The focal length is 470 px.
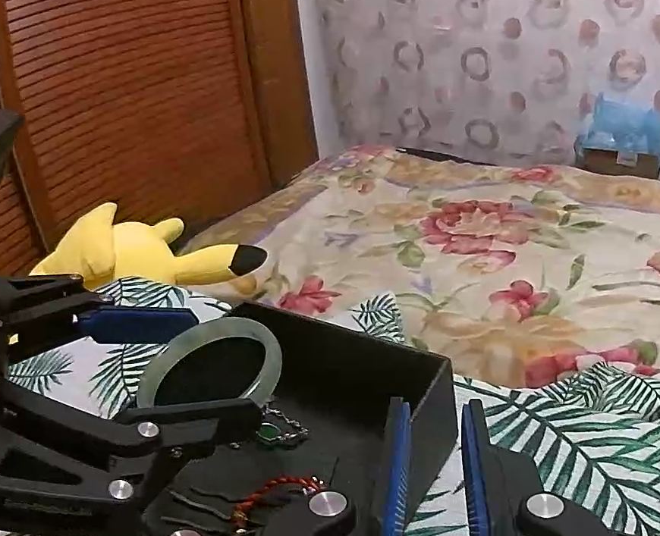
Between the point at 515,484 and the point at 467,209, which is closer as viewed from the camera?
the point at 515,484

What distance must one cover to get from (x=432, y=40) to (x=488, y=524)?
2108mm

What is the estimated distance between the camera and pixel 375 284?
34.27 inches

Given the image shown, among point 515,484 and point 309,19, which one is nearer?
point 515,484

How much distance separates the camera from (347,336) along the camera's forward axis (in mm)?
214

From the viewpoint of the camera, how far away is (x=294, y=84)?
7.176 ft

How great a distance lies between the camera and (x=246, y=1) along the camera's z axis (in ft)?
3.970

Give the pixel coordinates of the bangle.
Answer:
(165,369)

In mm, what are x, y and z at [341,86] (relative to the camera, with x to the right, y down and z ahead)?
(24, -907, 2235)

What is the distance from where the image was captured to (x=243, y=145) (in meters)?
1.345

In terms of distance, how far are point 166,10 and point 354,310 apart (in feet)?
2.994

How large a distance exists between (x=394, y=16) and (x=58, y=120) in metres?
1.568

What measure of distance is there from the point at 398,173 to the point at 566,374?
35.68 inches

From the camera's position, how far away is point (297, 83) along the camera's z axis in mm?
2201

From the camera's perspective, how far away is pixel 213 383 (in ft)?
0.783

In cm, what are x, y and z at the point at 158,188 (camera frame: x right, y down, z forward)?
(-44.2, -20.2, 112.8)

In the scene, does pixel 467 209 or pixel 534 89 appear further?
pixel 534 89

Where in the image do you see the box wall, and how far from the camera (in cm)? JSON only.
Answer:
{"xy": [363, 373], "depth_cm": 21.7}

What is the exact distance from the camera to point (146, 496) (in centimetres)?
11.6
